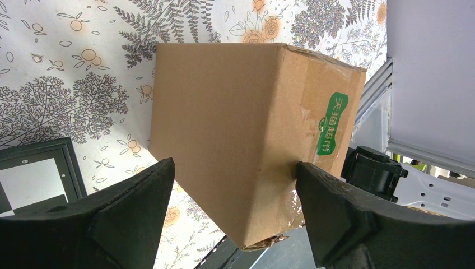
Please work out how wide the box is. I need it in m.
0.116 m
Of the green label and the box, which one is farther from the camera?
The green label
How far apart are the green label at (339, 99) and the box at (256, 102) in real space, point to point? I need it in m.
0.064 m
